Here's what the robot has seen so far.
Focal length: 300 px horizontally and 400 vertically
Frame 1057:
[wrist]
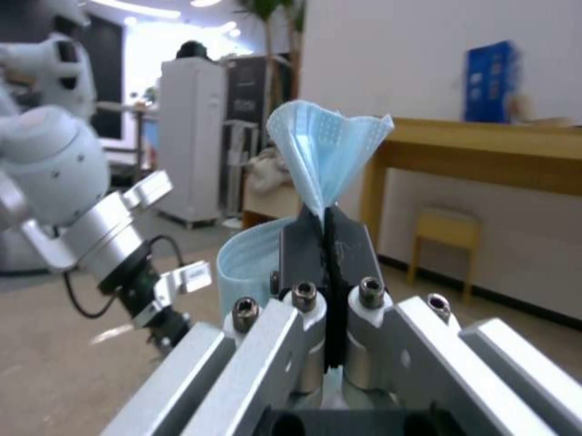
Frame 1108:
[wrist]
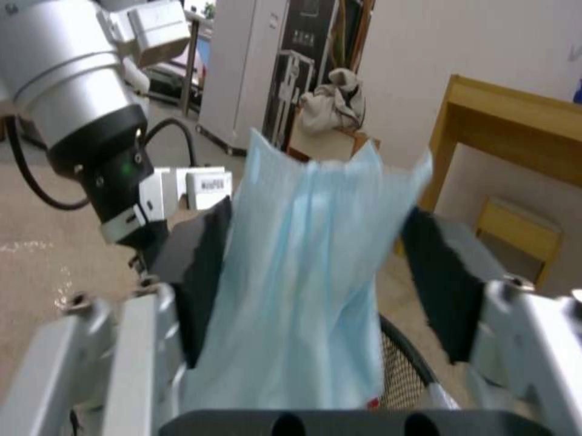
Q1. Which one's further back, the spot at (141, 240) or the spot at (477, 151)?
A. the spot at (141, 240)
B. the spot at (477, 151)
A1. B

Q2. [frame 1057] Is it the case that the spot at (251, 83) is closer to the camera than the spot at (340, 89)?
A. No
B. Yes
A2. A

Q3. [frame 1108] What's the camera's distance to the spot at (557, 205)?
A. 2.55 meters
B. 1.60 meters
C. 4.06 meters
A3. B

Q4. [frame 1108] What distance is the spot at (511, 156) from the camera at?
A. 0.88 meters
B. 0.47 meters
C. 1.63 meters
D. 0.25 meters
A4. C

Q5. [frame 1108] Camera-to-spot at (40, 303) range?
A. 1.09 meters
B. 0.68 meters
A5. B

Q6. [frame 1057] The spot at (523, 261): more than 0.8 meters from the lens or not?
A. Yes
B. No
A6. A

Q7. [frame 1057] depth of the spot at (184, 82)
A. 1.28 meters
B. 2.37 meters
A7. B

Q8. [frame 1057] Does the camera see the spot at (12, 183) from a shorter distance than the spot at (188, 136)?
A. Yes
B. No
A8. A

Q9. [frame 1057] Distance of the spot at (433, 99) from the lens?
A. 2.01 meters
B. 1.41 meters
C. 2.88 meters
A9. A

